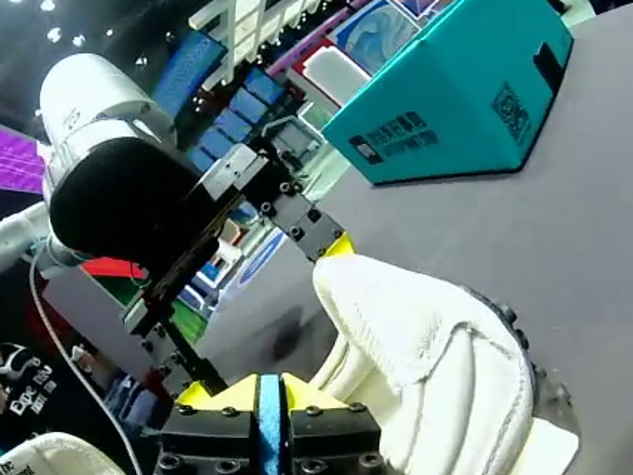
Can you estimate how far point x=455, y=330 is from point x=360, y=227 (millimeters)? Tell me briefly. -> That's roughly 408 mm.
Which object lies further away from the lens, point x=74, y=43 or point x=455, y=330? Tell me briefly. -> Point x=74, y=43, it's more distant.
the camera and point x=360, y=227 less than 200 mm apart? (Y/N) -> N
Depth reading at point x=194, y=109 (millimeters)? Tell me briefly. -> Roughly 6575 mm from the viewpoint.
